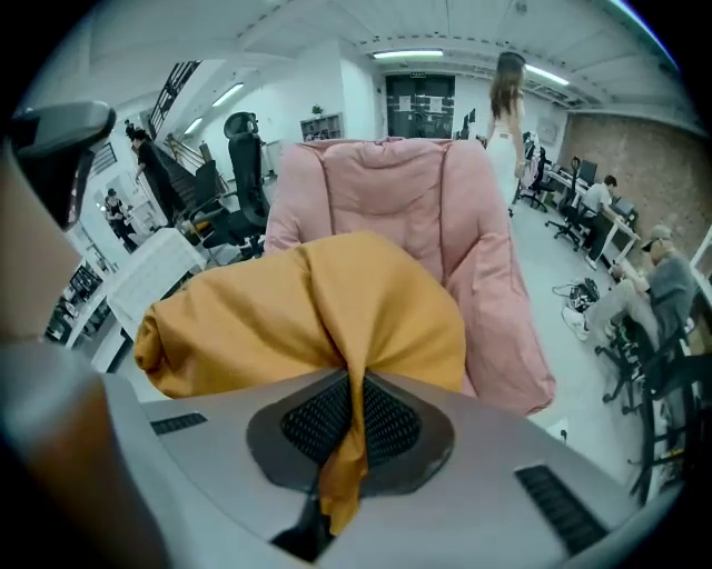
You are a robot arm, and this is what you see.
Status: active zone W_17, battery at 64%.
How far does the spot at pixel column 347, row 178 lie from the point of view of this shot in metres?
approximately 0.434 meters
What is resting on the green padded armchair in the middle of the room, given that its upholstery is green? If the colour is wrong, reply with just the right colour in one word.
Pink
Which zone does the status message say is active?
The active zone is W_17.
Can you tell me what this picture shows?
A gripper holds a bunched mustard-yellow piece of material in front of a padded pink chair, in an open office with several people and desks in the background.
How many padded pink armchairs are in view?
There is one padded pink armchair.
